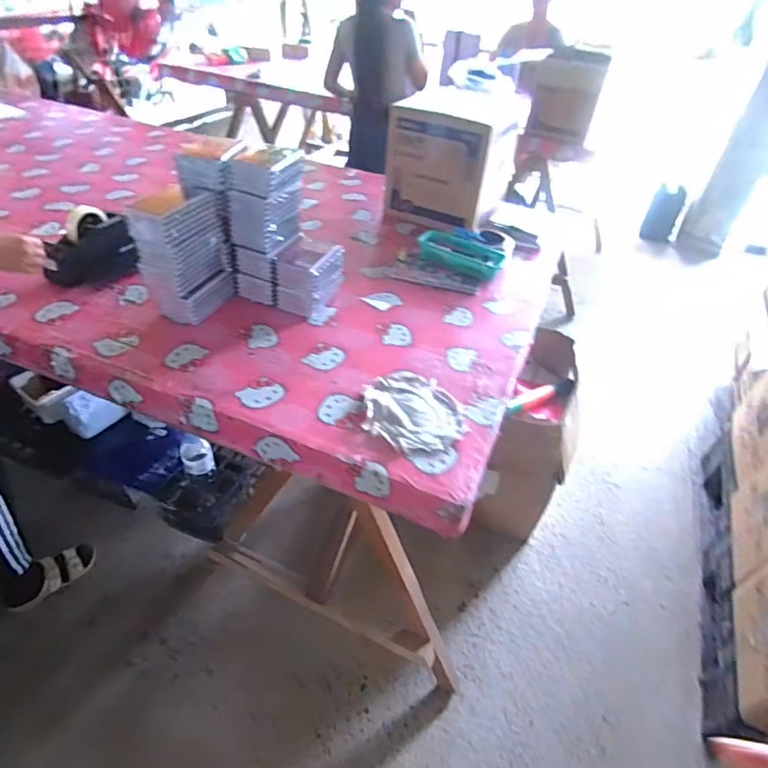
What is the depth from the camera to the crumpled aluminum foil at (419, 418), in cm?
89.2
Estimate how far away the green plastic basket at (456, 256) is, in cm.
131.9
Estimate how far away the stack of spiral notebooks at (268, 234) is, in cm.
109.2
